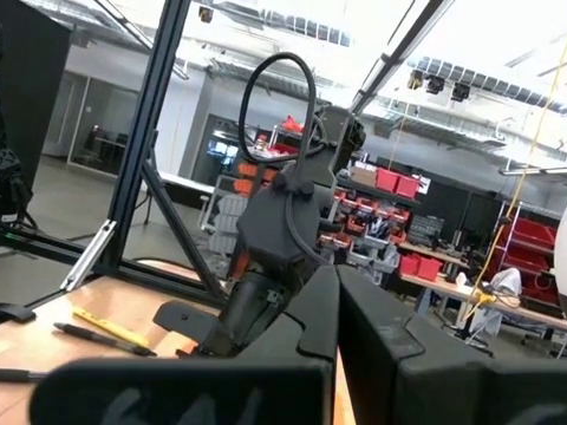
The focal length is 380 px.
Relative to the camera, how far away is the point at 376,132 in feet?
15.629

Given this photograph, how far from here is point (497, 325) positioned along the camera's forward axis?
3220mm

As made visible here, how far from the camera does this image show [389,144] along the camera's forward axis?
4769 mm

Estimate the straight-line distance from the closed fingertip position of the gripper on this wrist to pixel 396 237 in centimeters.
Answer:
232.2

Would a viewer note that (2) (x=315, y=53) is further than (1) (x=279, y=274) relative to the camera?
Yes

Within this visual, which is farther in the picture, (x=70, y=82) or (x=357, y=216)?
(x=70, y=82)

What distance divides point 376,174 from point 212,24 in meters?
3.271

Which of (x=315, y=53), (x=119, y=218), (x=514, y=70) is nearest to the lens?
(x=119, y=218)

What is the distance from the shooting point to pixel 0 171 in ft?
2.359

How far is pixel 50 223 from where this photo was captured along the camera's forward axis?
2979 mm

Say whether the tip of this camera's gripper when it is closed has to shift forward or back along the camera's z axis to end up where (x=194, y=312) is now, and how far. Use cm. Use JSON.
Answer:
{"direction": "forward", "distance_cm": 17.4}

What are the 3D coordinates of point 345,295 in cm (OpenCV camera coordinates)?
(1.4, 1.9, 8.6)

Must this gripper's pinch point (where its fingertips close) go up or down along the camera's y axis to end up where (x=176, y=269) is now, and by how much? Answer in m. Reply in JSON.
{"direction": "down", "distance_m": 0.106}

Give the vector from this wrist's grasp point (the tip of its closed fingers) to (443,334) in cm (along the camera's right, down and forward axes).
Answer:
(1.3, 0.2, -4.4)

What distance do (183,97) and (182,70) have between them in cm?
34.9

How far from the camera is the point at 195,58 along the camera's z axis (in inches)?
191.36

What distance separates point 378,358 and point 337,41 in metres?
4.338

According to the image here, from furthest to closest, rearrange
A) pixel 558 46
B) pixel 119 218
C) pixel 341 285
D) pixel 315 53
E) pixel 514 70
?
pixel 315 53, pixel 514 70, pixel 558 46, pixel 119 218, pixel 341 285

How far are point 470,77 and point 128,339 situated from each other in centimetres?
426.4

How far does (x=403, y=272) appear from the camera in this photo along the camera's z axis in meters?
2.348

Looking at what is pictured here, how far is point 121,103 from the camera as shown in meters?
4.728

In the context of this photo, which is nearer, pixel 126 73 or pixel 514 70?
pixel 514 70

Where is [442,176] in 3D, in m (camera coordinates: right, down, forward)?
(1.963, -0.443, 4.642)

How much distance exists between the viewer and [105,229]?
2.360 feet

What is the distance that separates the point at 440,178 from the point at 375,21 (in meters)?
1.901

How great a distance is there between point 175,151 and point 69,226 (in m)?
2.163

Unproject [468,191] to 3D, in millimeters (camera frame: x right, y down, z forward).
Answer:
(2159, -240, 4372)
